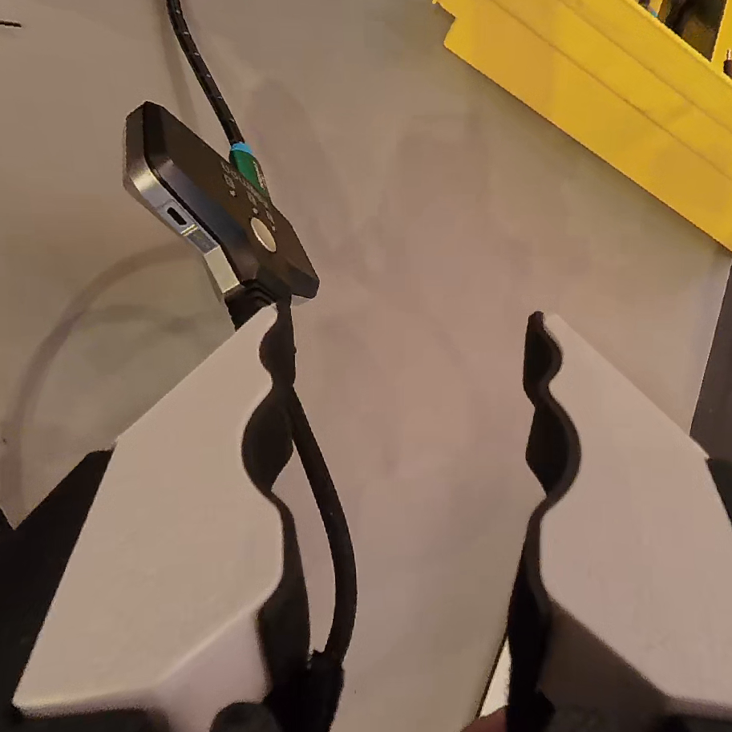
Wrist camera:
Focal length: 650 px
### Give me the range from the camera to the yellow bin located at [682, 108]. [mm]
Depth: 357 mm.

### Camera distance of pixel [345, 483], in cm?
Estimated at 31.1 cm.

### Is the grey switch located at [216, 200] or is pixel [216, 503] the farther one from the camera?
The grey switch located at [216, 200], by depth.

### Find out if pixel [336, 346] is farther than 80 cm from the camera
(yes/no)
No.

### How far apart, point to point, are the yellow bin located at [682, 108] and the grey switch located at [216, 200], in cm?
My estimate is 28.1 cm.

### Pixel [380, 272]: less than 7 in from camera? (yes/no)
No.

